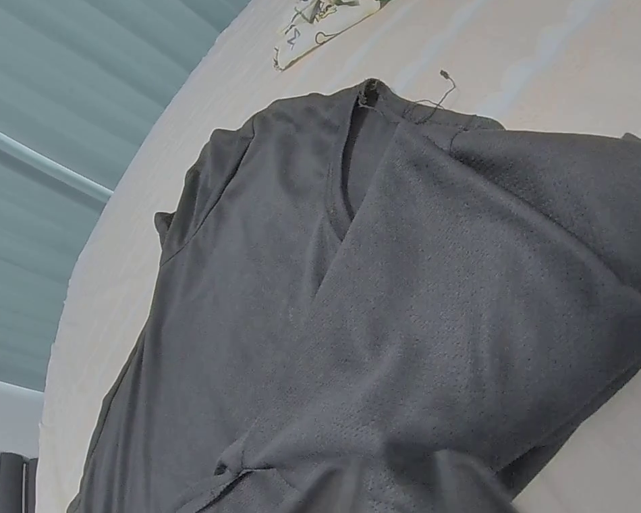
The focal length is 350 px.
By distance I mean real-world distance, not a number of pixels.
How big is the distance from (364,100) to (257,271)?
125mm

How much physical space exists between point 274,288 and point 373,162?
0.090 metres

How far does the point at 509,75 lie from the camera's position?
0.148m

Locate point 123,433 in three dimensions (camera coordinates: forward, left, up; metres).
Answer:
(0.292, 0.192, -0.161)

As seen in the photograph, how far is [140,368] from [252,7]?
0.974 m

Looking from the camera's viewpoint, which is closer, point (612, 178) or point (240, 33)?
point (612, 178)

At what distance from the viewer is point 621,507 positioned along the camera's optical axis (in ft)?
0.187

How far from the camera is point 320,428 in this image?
118 mm

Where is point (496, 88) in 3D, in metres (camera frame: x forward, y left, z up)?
(0.150, -0.084, 0.085)

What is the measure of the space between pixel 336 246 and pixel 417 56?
0.461 ft

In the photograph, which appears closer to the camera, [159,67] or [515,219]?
[515,219]

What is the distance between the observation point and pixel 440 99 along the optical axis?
0.175 meters

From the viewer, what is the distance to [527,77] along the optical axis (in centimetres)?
13.9

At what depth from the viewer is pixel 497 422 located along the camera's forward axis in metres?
0.084

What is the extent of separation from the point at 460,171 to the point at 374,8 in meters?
0.257

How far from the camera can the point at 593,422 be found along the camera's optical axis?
0.073 metres

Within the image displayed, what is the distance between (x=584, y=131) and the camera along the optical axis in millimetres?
109

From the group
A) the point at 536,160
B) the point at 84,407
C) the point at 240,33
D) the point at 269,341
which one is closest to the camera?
the point at 536,160

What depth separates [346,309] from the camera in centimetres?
14.0

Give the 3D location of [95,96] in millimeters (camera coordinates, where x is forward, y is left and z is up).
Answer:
(1284, 944, 652)

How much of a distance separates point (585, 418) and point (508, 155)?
0.303ft

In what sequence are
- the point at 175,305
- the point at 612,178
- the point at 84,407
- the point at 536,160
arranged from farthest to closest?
1. the point at 84,407
2. the point at 175,305
3. the point at 536,160
4. the point at 612,178

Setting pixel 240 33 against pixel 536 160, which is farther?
pixel 240 33
